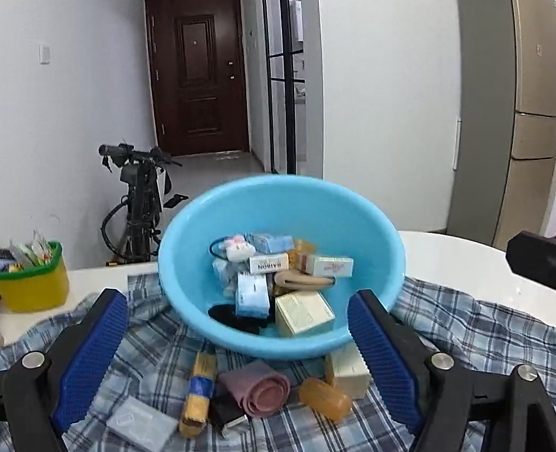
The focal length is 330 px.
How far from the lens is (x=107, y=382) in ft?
1.10

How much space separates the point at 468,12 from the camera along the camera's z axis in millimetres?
1376

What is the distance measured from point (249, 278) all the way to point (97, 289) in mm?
291

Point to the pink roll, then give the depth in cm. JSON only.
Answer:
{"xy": [262, 387], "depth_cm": 31.1}

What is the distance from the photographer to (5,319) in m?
0.40

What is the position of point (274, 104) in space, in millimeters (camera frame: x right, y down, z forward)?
(-14, -1162, 3013)

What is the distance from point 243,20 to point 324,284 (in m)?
4.02

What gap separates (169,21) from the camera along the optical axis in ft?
10.83

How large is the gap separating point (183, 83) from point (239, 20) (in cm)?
109.7

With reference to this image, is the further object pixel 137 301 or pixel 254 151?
pixel 254 151

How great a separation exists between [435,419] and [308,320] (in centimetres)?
33.0

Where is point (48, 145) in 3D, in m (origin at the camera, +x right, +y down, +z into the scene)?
(-0.926, -0.317, 1.063)

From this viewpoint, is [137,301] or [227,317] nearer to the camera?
[227,317]

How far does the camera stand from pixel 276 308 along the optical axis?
1.339 ft

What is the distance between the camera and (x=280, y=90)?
273.9cm

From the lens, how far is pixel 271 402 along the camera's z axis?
0.32m

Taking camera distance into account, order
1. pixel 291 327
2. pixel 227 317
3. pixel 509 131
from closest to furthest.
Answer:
pixel 291 327 → pixel 227 317 → pixel 509 131

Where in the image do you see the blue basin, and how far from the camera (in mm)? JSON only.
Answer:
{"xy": [281, 261], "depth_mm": 462}

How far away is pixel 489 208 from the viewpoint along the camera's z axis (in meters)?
1.64
